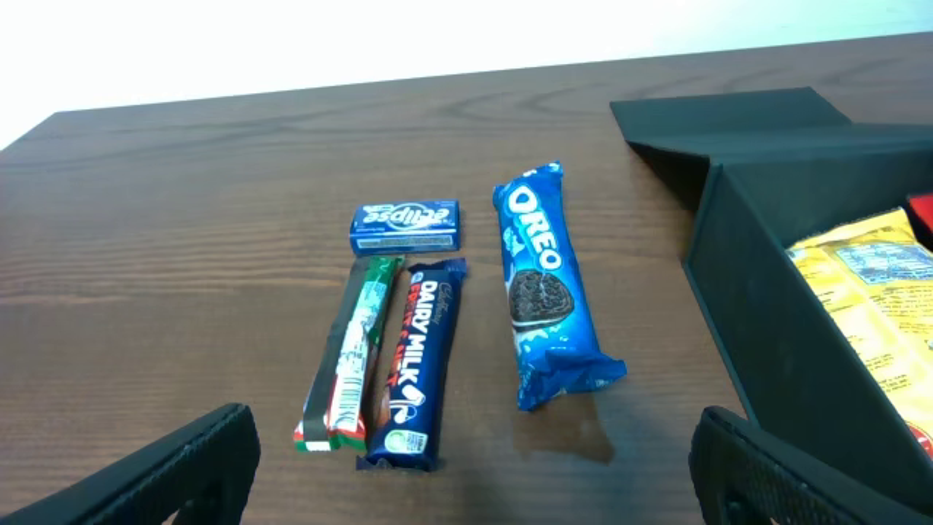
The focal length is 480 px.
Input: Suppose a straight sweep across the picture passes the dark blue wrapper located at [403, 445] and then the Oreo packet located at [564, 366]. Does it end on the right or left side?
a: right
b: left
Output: a
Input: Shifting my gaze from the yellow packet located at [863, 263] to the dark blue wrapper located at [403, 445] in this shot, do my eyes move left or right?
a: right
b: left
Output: b
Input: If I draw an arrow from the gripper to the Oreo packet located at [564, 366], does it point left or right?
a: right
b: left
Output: a
